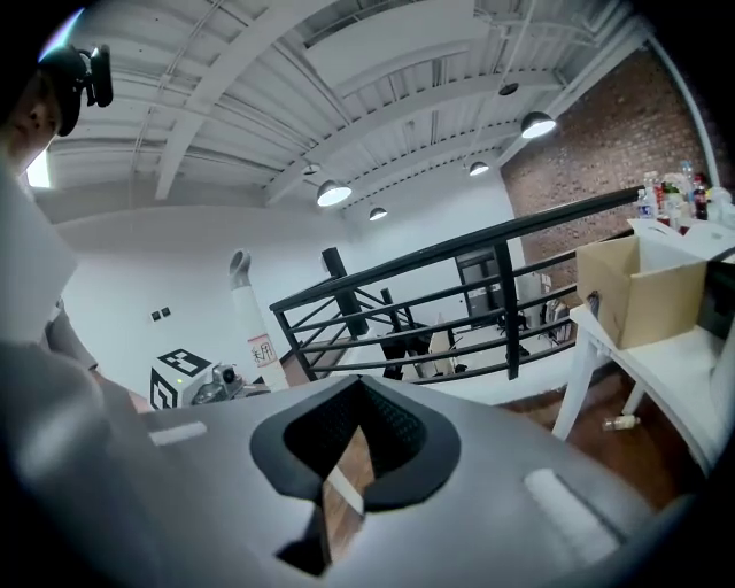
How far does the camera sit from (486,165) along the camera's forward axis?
10.331ft

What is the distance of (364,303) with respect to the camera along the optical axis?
2.609 metres

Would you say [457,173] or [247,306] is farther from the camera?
[457,173]

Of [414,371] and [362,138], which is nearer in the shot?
[362,138]

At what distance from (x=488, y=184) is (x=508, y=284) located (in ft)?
18.978

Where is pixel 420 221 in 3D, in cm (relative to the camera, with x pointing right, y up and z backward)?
(179.7, 211.4, -505.6)

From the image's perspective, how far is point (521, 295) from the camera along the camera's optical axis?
4.734m

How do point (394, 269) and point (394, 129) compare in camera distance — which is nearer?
point (394, 269)

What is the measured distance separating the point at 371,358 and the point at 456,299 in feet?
14.833

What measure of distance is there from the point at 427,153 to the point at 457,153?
153.8cm

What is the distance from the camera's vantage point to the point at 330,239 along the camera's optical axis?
4.580 m

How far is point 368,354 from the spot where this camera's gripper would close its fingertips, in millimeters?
2087

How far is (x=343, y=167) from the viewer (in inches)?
124.11

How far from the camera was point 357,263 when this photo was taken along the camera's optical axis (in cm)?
583.1

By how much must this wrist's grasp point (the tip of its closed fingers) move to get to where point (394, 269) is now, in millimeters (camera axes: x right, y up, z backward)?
(156, 146, -709)

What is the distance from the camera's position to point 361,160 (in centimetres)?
310.3

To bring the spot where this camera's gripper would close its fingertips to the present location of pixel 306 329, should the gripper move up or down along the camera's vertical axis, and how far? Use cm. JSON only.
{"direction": "down", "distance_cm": 22.3}

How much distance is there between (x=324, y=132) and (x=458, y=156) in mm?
4333

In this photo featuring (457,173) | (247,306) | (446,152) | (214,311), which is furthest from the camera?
(457,173)

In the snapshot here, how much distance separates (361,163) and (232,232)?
2.857 m

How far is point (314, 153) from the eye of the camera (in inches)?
88.08

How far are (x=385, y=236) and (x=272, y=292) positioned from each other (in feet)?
13.050

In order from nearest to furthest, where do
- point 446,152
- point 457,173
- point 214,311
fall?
point 214,311
point 446,152
point 457,173

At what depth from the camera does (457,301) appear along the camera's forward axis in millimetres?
5421

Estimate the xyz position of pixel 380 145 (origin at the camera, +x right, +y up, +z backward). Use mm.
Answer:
(337, 2768, -2771)

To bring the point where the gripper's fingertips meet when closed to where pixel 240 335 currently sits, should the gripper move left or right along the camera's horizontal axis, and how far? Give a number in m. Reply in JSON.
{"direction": "left", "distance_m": 1.643}

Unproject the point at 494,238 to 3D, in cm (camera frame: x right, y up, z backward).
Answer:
(56.7, 21.8, -62.9)
